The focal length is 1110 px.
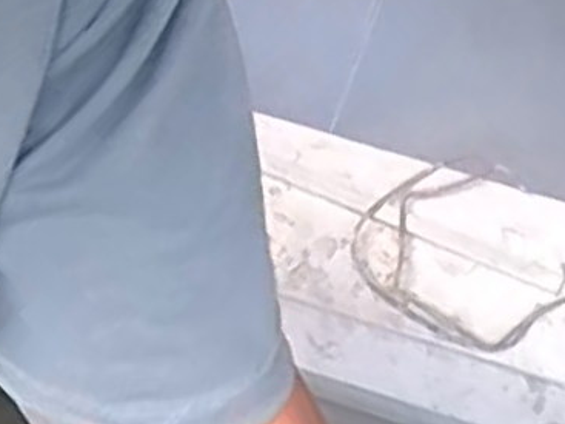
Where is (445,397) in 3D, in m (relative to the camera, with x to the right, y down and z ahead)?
(0.212, 0.239, 1.443)

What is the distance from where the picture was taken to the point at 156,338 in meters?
0.299

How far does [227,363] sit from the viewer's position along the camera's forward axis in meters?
0.315

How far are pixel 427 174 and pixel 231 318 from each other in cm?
126.3

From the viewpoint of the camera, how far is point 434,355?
144.1 centimetres

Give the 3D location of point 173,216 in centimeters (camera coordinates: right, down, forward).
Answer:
(-2.8, 0.1, 28.9)

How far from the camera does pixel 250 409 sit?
0.325 m

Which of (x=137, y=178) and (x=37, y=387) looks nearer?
(x=137, y=178)

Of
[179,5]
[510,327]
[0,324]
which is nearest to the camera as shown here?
[179,5]

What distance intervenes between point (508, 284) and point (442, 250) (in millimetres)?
99

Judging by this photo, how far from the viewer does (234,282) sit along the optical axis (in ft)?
1.034

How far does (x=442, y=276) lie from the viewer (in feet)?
4.823

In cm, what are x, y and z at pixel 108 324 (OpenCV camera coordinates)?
(-4.5, 2.9, 29.4)

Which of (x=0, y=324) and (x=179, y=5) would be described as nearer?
(x=179, y=5)

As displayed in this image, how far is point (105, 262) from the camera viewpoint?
0.285m

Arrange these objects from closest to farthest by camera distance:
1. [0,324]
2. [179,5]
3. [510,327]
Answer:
[179,5] < [0,324] < [510,327]

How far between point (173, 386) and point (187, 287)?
0.027m

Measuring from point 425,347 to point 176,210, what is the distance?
1.186m

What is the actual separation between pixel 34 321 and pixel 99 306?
0.65 inches

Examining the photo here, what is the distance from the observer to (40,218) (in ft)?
0.891

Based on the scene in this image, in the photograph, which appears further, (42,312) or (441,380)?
(441,380)

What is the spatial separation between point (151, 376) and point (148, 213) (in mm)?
48

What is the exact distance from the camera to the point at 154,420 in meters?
0.311
